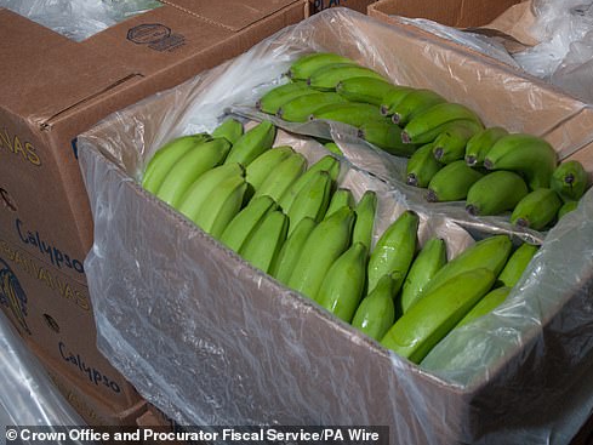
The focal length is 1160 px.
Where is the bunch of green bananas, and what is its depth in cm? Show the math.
Position in the image: (331, 237)
Edge pixels: (157, 153), (484, 313)
Apparent size = √((484 - 157)² + (313 - 153)²) = 364 px
Physical size ≈ 37.9 cm
Distance = focal length × physical size / apparent size = 1160 × 37.9 / 364 = 120.8 cm
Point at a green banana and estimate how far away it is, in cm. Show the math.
Position in the image: (437, 314)
Edge pixels: (393, 351), (490, 272)
Apparent size = √((490 - 393)² + (351 - 272)²) = 125 px
Physical size ≈ 11.8 cm
Distance = focal length × physical size / apparent size = 1160 × 11.8 / 125 = 109.5 cm
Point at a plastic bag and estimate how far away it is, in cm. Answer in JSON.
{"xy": [591, 39], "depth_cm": 153.8}
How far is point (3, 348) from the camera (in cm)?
102.9
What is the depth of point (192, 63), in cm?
137.4
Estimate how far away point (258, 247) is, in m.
1.204
